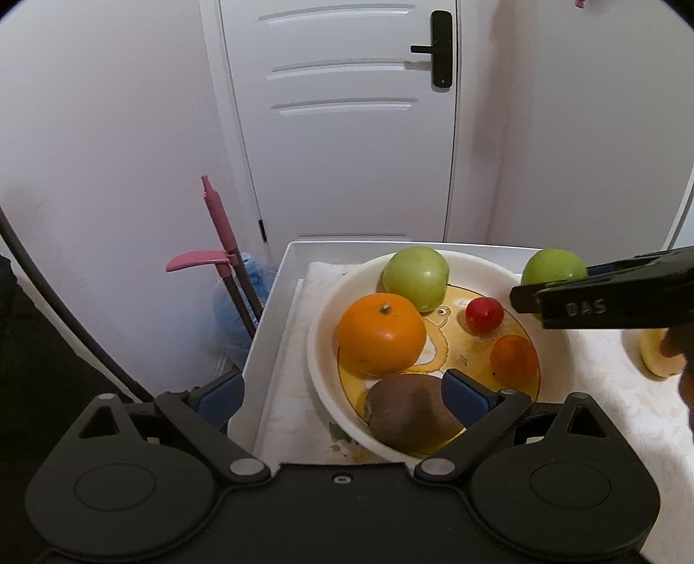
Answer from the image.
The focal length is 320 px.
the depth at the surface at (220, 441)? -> The distance from the camera to the surface at (220, 441) is 7 cm.
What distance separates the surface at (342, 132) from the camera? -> Measured from the camera, the surface at (342, 132) is 103 cm away.
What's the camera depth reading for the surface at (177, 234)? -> The camera depth at the surface at (177, 234) is 84 cm.
